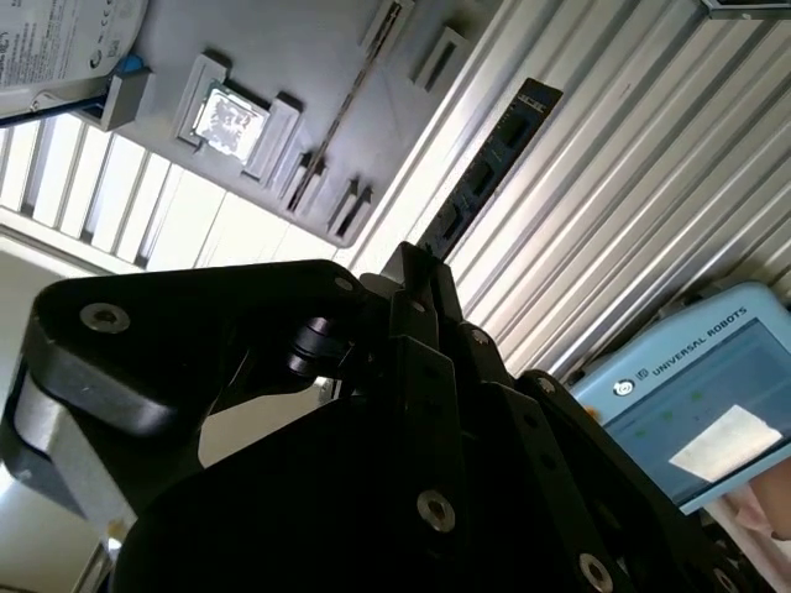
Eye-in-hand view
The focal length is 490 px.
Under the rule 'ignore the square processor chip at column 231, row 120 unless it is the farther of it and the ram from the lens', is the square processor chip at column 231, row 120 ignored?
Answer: No
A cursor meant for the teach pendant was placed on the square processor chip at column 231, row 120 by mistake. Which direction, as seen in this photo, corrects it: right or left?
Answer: Right
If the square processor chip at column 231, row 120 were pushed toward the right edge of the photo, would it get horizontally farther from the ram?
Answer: No
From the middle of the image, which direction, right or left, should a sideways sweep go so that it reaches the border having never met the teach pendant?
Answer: Left
